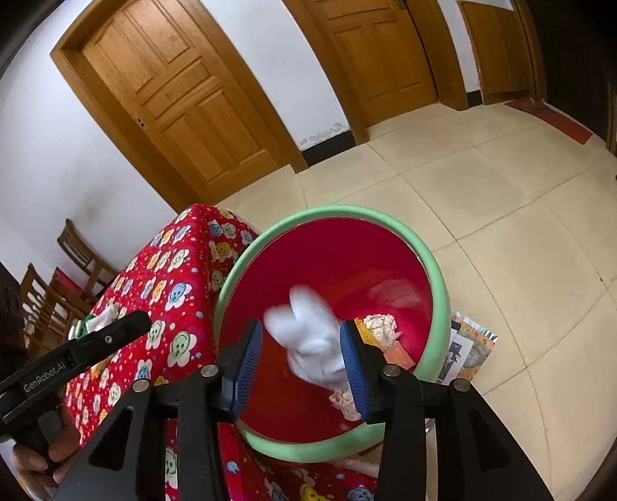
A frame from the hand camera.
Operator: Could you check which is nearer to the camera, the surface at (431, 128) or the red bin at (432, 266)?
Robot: the red bin at (432, 266)
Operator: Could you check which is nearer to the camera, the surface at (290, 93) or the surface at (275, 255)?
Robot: the surface at (275, 255)
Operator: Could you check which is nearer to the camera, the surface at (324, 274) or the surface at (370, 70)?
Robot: the surface at (324, 274)
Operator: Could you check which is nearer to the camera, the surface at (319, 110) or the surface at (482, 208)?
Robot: the surface at (482, 208)
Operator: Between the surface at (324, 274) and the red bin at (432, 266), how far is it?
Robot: 17.9 centimeters
